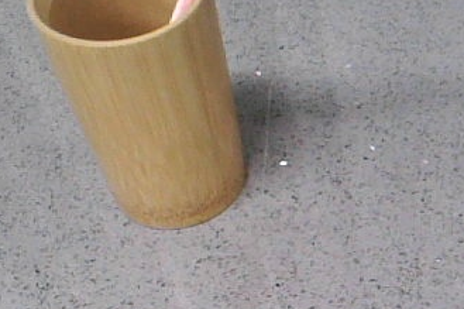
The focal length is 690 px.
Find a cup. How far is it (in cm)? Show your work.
Position in the image: (144, 79)
Edge pixels: (74, 112), (221, 46)
Apparent span = sqrt((221 - 74)^2 + (112 - 46)^2) = 161 px
Physical span ≈ 7.4 cm
Depth = focal length * physical span / apparent span = 690 * 7.4 / 161 = 31.7 cm
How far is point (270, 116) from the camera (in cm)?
43.0
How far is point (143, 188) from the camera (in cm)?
35.2
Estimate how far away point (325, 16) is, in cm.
48.6
